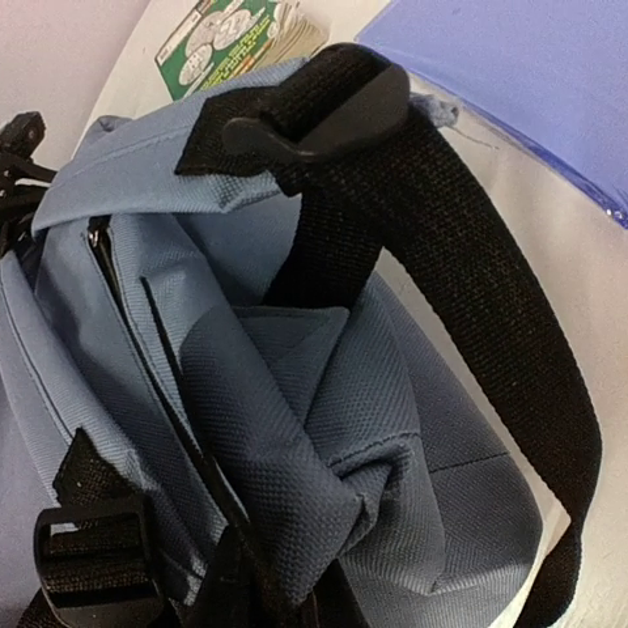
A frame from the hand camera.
Input: If a box is put right beside the black buckle at column 135, row 605 on its left-hand side in the picture, is it horizontally closer to the blue folder at column 603, row 85 than the black buckle at column 135, row 605 is?
Output: no
Input: Would the claim 'the blue folder at column 603, row 85 sits to the left of the black buckle at column 135, row 605 from the camera's view' be accurate?
Output: no
